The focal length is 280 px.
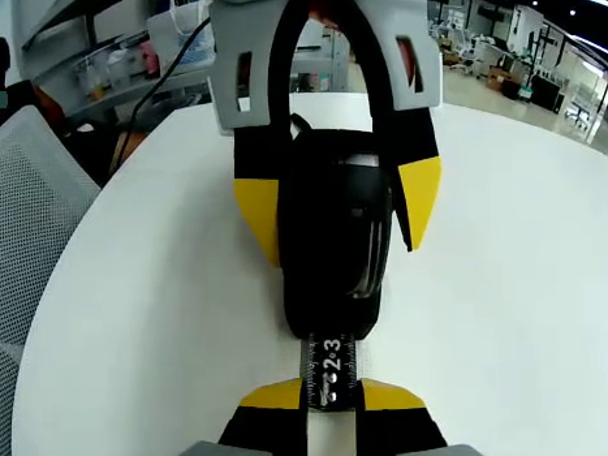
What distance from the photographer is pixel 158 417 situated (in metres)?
0.105

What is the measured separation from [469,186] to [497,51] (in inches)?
204.88

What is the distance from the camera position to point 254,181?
0.114 metres

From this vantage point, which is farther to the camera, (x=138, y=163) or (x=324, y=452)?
(x=138, y=163)

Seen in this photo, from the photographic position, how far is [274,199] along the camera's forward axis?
11.6cm

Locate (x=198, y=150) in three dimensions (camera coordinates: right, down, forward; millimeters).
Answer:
(-119, -88, 287)

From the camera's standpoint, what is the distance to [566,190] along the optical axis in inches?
8.83

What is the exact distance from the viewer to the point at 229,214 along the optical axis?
20.7 cm

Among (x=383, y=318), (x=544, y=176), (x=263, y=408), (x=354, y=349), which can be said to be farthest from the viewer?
(x=544, y=176)

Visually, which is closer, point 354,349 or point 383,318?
point 354,349

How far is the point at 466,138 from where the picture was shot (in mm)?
292

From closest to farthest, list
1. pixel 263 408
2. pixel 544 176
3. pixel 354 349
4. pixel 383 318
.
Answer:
pixel 263 408, pixel 354 349, pixel 383 318, pixel 544 176

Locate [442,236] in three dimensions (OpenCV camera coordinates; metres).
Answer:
(0.098, 0.005, 0.180)

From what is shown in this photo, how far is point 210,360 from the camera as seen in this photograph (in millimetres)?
129

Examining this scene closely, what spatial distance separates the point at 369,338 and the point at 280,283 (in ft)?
0.199

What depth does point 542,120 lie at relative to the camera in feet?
8.369

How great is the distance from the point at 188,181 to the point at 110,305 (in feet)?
0.441

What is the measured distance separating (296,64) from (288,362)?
850mm

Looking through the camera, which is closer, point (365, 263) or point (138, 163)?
point (365, 263)

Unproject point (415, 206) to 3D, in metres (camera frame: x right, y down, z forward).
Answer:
(0.049, -0.010, 0.114)

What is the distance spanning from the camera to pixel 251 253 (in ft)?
0.588

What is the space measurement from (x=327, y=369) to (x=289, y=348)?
28 millimetres

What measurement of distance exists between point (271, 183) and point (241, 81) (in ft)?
0.152
